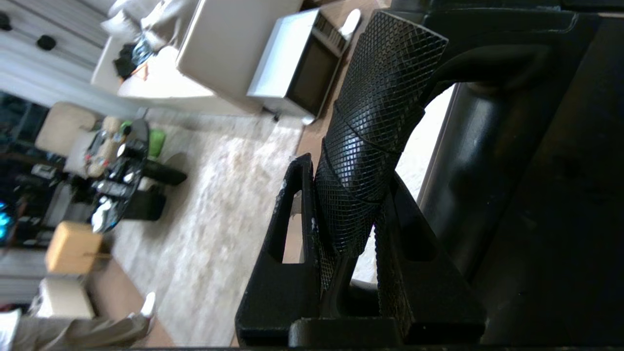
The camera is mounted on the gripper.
Operator: Under 8 metres from the camera, the surface at (76, 149)?
Robot: yes
Operator: how far apart the surface at (479, 104) and the surface at (240, 161)
I need it in meters. Leave out the unit.
Robot: 2.1
Operator: Is the distance from the camera to the surface at (188, 130) greater than the distance to the surface at (186, 74)?
Robot: yes
Operator: I want to know how far the surface at (68, 209) is from the camera. I need it in meters. Leave out the unit.
Robot: 4.0
Operator: Give me the depth of the surface at (39, 327). I need it in meters. Leave out the unit.
Robot: 1.8
Operator: Guess how far the surface at (240, 161) is from the lens. I need it in meters. Leave out the unit.
Robot: 2.1
